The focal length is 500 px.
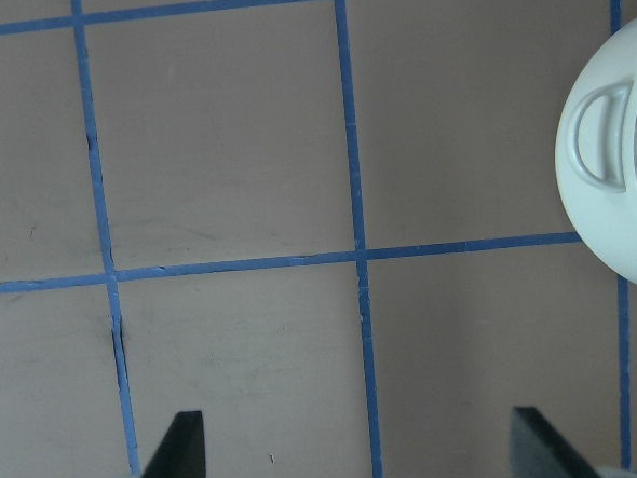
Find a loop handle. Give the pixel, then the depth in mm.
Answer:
(597, 138), 349 mm

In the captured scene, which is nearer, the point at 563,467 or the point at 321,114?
the point at 563,467

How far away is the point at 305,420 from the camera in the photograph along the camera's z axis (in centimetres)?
48.6

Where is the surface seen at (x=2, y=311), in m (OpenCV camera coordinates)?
(-0.308, 0.071, 0.484)

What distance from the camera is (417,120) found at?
45.6 cm

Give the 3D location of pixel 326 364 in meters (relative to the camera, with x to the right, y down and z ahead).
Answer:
(0.008, 0.120, 0.480)

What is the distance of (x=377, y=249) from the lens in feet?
1.535

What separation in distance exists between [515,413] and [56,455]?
0.506 meters

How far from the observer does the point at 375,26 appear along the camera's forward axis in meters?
0.449

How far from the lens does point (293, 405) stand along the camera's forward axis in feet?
1.590

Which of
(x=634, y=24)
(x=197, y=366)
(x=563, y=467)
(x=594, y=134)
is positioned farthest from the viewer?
(x=197, y=366)

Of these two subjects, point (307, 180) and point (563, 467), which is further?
point (307, 180)

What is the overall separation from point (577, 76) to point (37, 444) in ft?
2.048

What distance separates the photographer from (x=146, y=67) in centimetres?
45.8

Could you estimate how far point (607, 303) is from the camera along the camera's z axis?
0.467 m

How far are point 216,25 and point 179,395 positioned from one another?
351 mm

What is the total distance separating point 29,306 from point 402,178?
1.242 ft

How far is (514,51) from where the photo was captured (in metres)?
0.448
